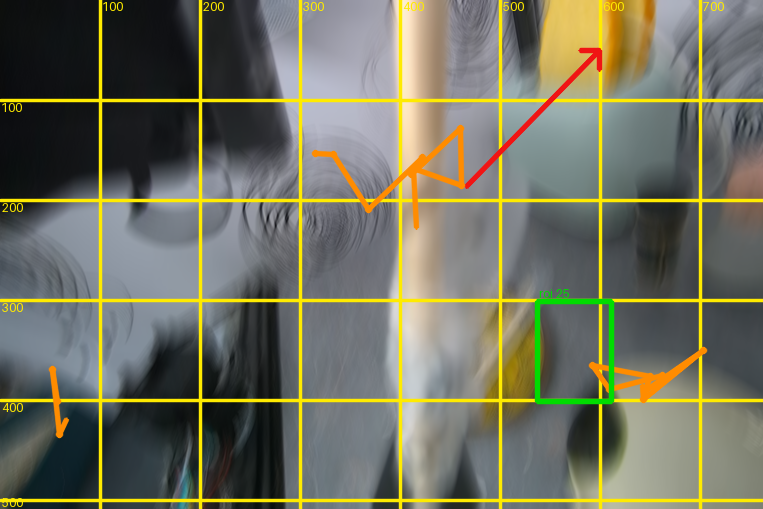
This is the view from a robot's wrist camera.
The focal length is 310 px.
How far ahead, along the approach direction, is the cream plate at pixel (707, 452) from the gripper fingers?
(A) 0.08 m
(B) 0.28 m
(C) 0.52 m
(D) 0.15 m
(A) 0.08 m

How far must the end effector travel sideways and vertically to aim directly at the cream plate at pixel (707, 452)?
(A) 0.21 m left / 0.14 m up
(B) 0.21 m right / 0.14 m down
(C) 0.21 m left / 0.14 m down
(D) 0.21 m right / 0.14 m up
(B) 0.21 m right / 0.14 m down

